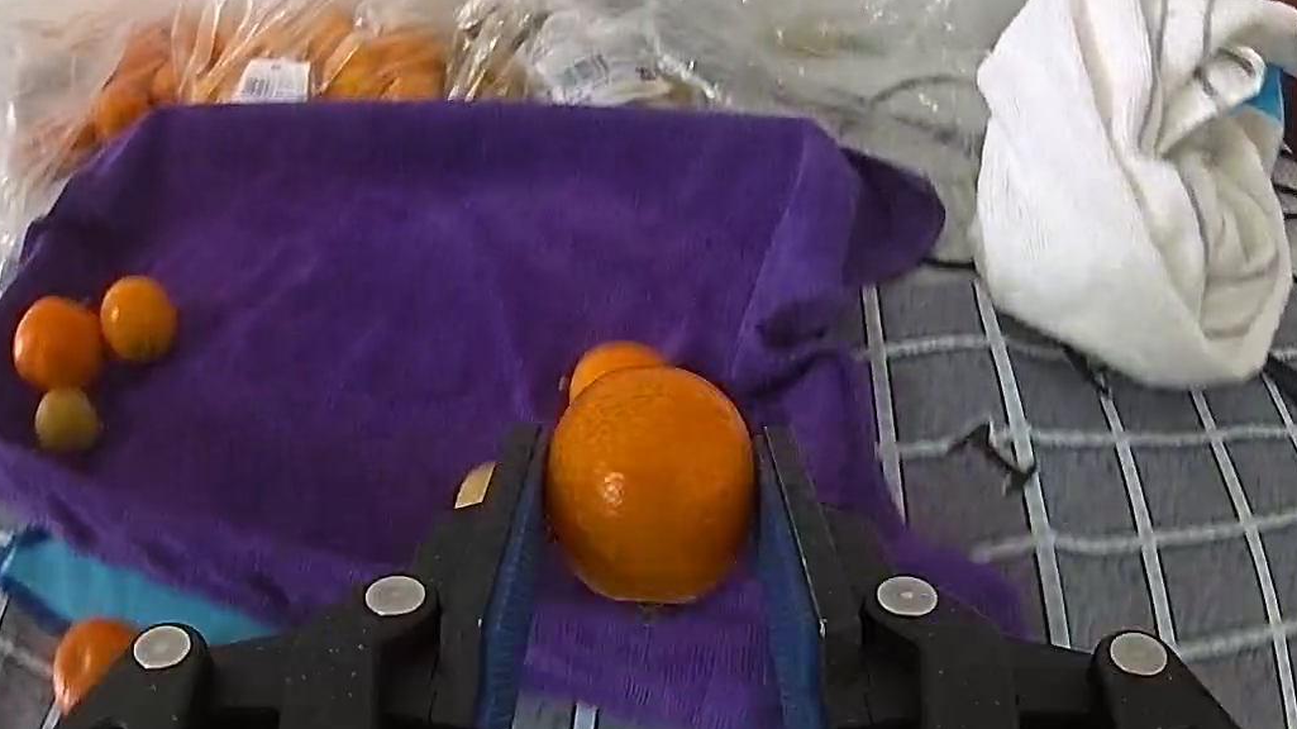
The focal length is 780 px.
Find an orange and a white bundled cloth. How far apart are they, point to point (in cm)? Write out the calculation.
Orange: at (652, 453), depth ≈ 10.4 cm
White bundled cloth: at (1130, 214), depth ≈ 21.3 cm
Gap in the image plane ≈ 15.6 cm
Depth gap = 21.3 - 10.4 = 10.9 cm
Distance = √(gap in the image plane² + depth gap²) = √(15.6² + 10.9²) = 19.0 cm
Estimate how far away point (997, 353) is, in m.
0.247
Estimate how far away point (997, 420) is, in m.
0.228
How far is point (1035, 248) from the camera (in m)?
0.242
